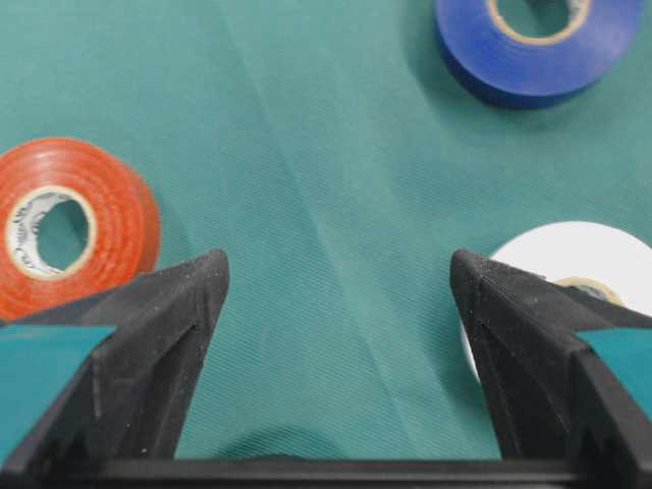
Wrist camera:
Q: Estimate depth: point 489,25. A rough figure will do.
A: 24 centimeters
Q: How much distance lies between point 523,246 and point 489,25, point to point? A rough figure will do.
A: 8 centimeters
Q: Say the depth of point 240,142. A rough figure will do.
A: 26 centimeters
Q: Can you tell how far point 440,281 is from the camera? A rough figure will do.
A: 25 centimeters
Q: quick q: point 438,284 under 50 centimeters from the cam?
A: yes
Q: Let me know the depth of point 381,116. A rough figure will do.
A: 26 centimeters
